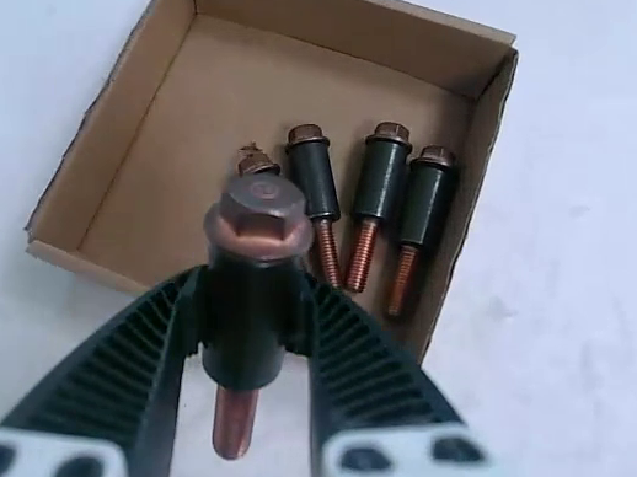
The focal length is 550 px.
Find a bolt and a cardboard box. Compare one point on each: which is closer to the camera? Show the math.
Bolt: at (383, 173), depth ≈ 23.3 cm
Cardboard box: at (244, 51), depth ≈ 28.0 cm
Depths: 23.3 < 28.0
Closer: bolt
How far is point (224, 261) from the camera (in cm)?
11.0
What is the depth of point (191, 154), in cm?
26.5
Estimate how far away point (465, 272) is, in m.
0.24
